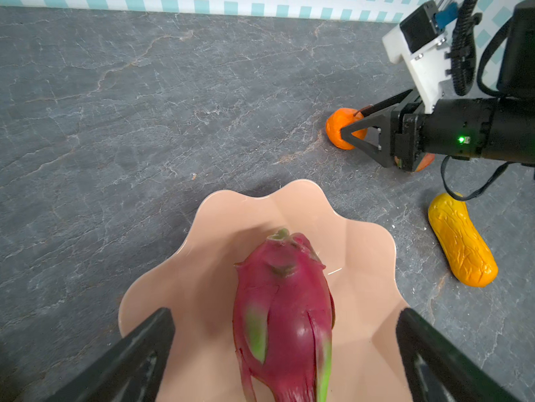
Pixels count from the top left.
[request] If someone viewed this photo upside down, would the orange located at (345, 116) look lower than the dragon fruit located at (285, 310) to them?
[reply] yes
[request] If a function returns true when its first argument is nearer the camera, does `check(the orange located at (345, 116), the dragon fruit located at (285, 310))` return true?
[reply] no
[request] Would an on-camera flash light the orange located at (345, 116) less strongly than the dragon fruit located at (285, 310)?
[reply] yes
